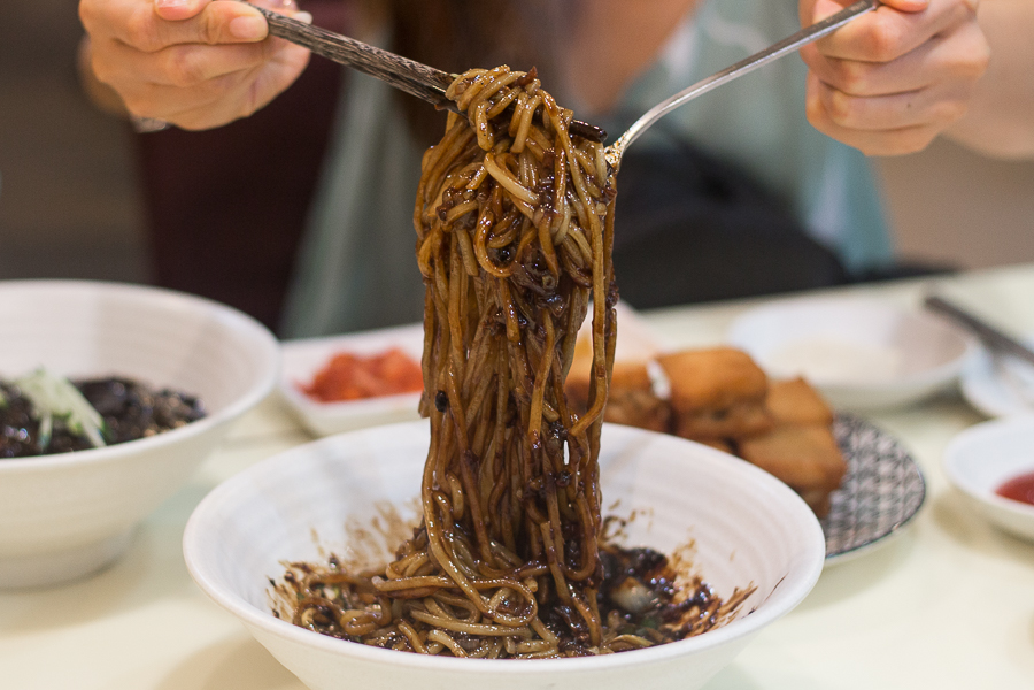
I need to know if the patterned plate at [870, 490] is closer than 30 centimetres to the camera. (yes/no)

No.

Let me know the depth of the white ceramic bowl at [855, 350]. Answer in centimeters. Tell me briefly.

Somewhere near 82.4 centimetres.

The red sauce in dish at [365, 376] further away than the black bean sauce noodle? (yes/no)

Yes.

